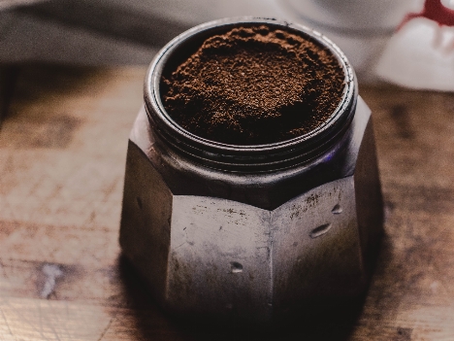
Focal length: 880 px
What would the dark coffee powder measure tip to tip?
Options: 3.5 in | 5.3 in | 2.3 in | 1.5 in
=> 2.3 in
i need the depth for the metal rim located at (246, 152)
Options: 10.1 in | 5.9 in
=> 10.1 in
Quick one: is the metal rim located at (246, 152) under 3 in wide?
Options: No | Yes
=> Yes
